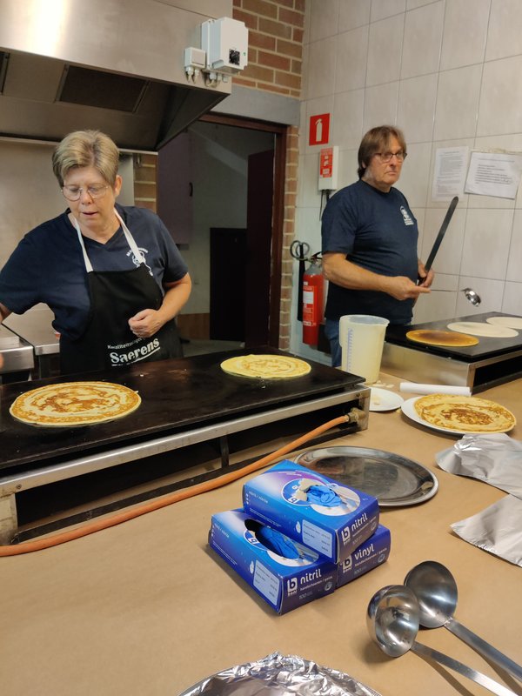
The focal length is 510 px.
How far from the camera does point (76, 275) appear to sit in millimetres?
1606

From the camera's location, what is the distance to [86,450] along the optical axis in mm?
854

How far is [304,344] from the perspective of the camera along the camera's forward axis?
13.0 feet

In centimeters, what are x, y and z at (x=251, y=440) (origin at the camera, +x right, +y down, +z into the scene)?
(-2, 21, 118)

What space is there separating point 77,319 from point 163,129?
1.25 m

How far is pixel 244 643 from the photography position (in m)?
0.62

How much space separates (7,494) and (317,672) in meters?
0.50

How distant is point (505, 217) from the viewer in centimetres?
265

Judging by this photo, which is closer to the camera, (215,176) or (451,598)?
(451,598)

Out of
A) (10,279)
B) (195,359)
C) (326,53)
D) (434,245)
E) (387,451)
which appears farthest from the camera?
(326,53)

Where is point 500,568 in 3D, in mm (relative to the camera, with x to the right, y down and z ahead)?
(362, 333, 772)

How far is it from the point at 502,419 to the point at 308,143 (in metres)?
3.00

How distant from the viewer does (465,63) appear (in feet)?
9.01

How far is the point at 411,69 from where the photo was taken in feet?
9.90

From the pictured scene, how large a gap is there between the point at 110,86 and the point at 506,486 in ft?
6.69

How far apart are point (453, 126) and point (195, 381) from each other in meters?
2.46

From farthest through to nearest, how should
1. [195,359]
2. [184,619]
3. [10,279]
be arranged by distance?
[10,279], [195,359], [184,619]

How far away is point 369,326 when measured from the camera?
1.45m

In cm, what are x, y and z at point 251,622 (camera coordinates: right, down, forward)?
(-1, 35, 66)

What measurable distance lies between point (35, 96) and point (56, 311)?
0.96 meters

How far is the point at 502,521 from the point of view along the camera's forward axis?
0.86 m

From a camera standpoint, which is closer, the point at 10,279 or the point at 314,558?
the point at 314,558

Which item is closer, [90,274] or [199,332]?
[90,274]
